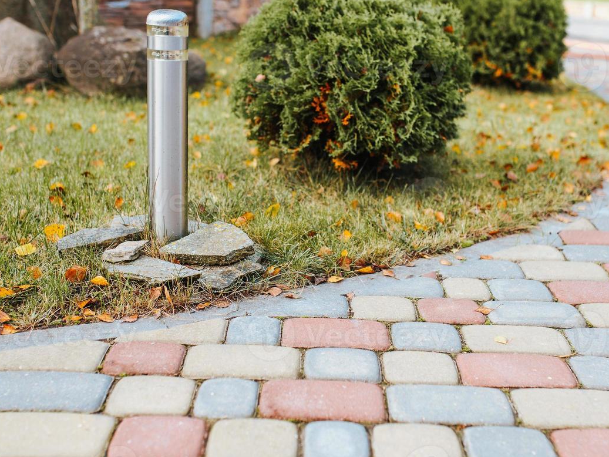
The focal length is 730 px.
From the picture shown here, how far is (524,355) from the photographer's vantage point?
2.46 metres

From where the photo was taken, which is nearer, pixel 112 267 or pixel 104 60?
pixel 112 267

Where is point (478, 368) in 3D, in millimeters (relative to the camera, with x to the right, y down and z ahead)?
(564, 453, 2366)

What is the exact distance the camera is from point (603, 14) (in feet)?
60.8

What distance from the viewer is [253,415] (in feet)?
6.78

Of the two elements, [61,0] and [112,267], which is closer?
[112,267]

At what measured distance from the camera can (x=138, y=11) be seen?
9097 mm

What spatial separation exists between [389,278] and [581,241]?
1138 millimetres

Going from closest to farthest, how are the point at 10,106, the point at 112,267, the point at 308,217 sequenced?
the point at 112,267 → the point at 308,217 → the point at 10,106

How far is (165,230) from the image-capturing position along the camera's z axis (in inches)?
119

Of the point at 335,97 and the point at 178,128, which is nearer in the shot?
the point at 178,128

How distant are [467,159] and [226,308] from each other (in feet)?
8.29

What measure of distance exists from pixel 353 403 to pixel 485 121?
4230 millimetres

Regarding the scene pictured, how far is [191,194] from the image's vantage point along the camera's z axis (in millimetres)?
3759

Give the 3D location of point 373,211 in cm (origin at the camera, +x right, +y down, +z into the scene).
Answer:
(35, -8, 367)

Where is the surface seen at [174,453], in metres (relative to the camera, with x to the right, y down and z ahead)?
(-0.34, 0.58, 1.90)

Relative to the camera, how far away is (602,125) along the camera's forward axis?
6.02m

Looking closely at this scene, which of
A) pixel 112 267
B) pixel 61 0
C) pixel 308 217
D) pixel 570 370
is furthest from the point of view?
pixel 61 0

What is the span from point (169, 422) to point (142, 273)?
0.88 metres

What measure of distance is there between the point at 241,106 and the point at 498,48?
372 cm

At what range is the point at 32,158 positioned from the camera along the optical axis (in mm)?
4388

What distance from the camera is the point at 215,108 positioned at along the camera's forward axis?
5992mm

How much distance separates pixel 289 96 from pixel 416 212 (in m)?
0.91
